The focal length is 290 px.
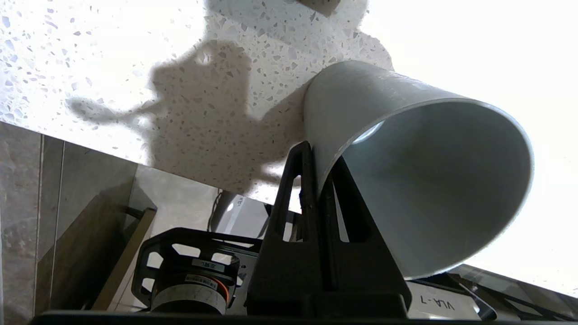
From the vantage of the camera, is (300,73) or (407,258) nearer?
(407,258)

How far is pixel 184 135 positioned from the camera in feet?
0.67

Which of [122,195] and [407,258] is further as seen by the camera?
[122,195]

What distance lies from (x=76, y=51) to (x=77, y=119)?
4.5 cm

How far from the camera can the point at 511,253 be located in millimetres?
293

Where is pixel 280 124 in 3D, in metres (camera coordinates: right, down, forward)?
(-0.008, -0.029, 0.206)

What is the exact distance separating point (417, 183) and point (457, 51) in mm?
91

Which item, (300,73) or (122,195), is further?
(122,195)

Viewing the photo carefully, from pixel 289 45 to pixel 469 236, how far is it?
0.14 meters

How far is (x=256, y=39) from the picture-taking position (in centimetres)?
17.7

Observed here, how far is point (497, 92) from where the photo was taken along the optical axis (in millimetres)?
205

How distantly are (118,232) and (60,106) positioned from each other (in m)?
1.22

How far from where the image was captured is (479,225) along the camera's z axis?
0.435 ft

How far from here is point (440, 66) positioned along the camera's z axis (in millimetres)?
193

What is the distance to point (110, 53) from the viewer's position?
0.574ft

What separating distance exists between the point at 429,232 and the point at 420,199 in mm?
22

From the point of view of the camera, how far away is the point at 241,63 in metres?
0.18

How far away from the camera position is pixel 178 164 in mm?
216

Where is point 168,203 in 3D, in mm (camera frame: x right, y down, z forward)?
(-542, 167, 1293)

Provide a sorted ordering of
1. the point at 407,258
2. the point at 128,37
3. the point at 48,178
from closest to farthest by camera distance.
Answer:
the point at 407,258, the point at 128,37, the point at 48,178

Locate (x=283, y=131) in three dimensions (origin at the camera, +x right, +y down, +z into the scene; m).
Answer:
(-0.005, -0.024, 0.208)

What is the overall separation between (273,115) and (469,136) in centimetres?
11.7

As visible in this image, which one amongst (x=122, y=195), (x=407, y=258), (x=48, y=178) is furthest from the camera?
(x=122, y=195)
